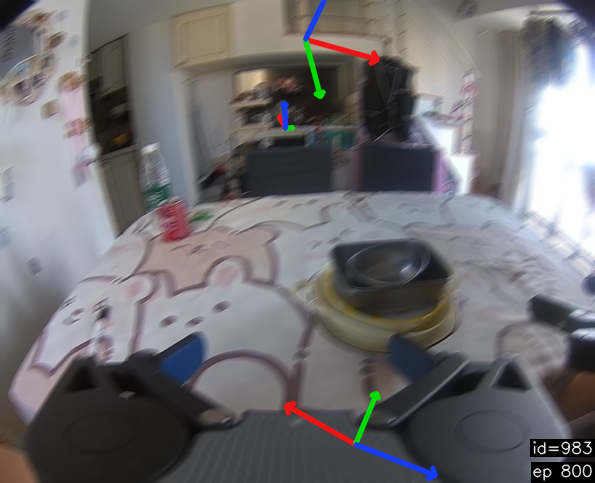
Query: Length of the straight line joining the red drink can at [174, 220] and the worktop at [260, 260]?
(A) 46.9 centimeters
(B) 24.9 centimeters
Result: B
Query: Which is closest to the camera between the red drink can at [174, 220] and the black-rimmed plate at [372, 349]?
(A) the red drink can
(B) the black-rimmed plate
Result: B
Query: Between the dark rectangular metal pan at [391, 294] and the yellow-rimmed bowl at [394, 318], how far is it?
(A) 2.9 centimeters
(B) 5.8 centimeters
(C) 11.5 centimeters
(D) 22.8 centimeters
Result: A
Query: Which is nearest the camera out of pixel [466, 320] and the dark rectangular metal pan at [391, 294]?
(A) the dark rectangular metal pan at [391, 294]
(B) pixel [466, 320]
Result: A
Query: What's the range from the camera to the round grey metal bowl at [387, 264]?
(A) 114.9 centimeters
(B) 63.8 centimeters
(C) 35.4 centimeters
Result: C
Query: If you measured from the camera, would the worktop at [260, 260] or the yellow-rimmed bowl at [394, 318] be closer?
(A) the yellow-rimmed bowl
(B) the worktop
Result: A
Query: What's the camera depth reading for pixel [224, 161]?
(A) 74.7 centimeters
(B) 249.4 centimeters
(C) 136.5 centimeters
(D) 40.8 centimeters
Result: B
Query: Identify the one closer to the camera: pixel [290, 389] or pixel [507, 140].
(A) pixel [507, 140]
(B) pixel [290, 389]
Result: B
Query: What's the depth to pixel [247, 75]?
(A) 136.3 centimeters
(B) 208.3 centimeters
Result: B
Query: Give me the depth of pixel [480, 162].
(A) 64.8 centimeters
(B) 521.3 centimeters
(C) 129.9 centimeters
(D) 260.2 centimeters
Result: D
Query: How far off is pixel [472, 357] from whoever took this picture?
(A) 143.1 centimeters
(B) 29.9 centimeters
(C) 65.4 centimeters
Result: B
